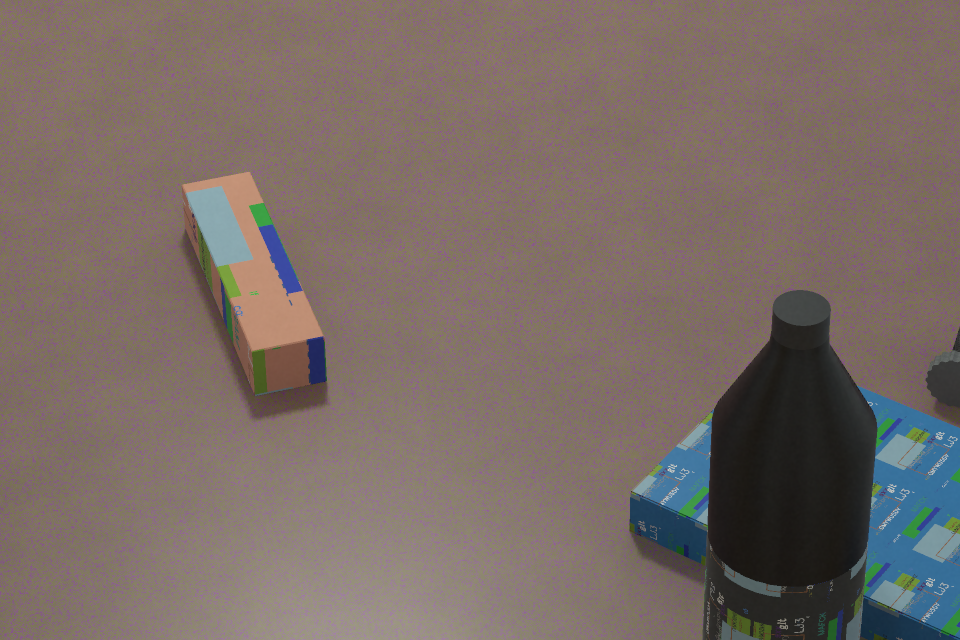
what depth is the bottle located at (790,489) at
[1] 82 centimetres
[2] 40 centimetres
[3] 170 centimetres
[4] 352 centimetres
[3] 170 centimetres
Range to the box located at (254,284)?
[1] 215 centimetres
[2] 2278 centimetres
[3] 472 centimetres
[4] 1037 centimetres
[1] 215 centimetres
Say whether the point at (672,454) sits closer to the lens than the point at (756,475) does.
[1] No
[2] Yes
[1] No
What's the depth to the point at (724,602)?
[1] 177 centimetres
[2] 81 centimetres
[1] 177 centimetres
Estimate, in the real 3D scene, the distance from the box located at (254,284) to the bottle located at (790,489).
[1] 56 centimetres
[2] 108 centimetres
[1] 56 centimetres
Is the point at (908,570) less than 300 centimetres away from where the picture was taken?
[1] No
[2] Yes
[2] Yes
depth from camera for the point at (694,481)
[1] 200 centimetres
[2] 296 centimetres
[1] 200 centimetres
